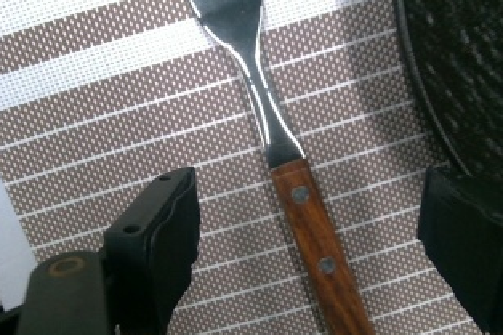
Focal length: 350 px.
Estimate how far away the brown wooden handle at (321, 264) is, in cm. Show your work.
Real size ~ 1.4 cm
Opposite edges: (306, 270), (343, 256)
Size in pixels = sqrt((343 - 306)**2 + (270 - 256)**2) = 40 px
Depth = focal length * real size / size in pixels = 350 * 1.4 / 40 = 12.2 cm
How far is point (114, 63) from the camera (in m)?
0.120
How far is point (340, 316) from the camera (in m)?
0.122
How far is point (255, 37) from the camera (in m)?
0.119
